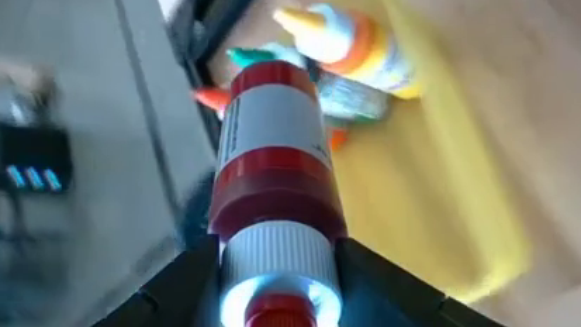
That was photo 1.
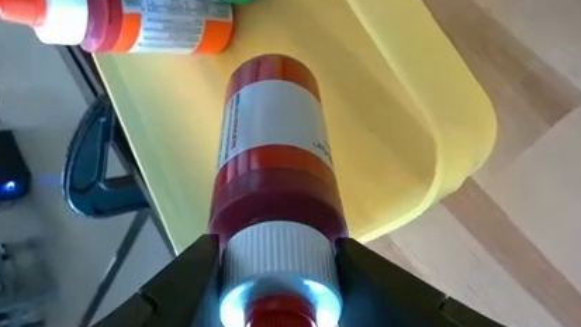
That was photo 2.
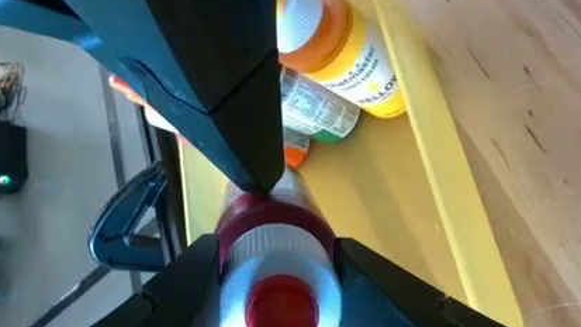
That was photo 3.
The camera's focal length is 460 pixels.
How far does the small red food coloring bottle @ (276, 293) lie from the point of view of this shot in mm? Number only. 93
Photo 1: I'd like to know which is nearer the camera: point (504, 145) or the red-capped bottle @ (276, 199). red-capped bottle @ (276, 199)
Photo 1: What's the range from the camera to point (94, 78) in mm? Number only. 3022
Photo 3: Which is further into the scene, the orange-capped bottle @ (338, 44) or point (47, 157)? point (47, 157)
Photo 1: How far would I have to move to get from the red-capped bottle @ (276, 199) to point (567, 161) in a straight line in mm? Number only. 191
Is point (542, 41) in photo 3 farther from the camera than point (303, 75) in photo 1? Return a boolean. true
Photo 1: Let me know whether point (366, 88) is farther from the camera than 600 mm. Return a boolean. false
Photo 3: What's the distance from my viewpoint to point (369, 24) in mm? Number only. 195
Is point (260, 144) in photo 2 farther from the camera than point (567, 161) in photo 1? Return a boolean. false
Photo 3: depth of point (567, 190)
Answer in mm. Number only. 186
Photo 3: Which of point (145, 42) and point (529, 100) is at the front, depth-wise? point (145, 42)
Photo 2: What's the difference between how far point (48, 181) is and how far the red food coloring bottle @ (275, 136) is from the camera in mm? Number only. 2620
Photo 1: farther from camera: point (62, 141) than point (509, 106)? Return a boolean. true
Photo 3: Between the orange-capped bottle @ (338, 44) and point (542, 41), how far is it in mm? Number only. 90
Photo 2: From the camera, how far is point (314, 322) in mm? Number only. 94
